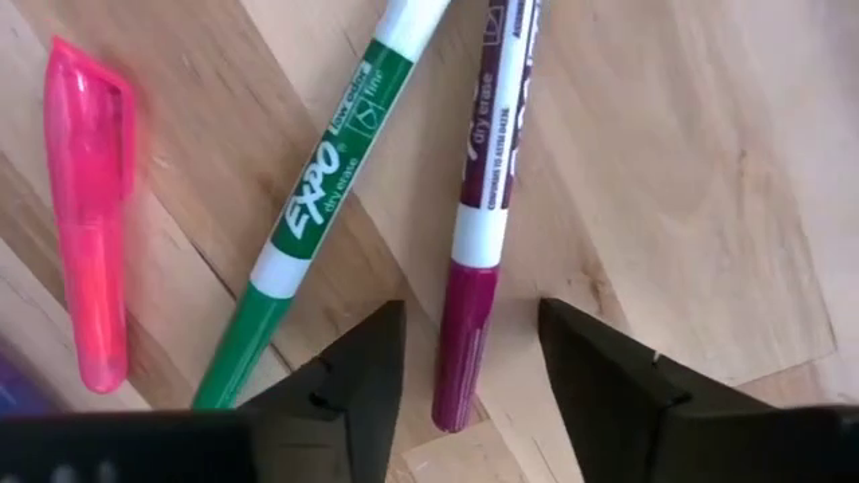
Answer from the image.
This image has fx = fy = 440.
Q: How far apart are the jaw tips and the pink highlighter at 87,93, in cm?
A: Approximately 10 cm
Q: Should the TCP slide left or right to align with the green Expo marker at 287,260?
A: Left
